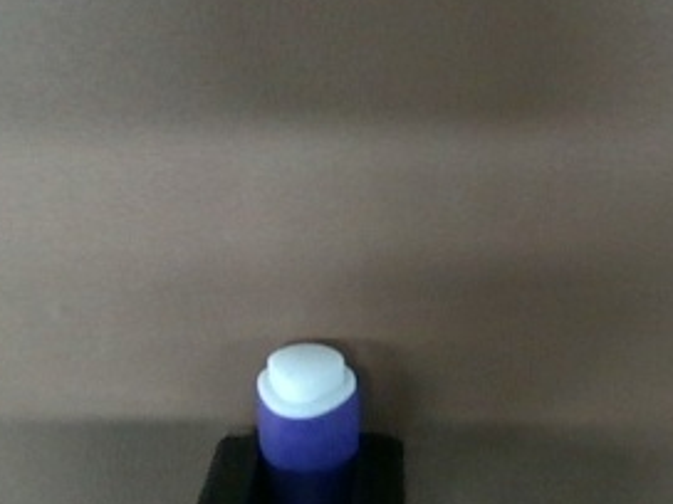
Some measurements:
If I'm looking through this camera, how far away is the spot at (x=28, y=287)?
That's 15.7 cm.
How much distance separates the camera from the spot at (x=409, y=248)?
It's about 14.4 cm away.
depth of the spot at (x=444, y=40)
13.1 cm from the camera.
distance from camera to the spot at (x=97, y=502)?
The depth is 17.2 cm.
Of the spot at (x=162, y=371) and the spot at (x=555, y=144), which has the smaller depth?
Closer: the spot at (x=555, y=144)
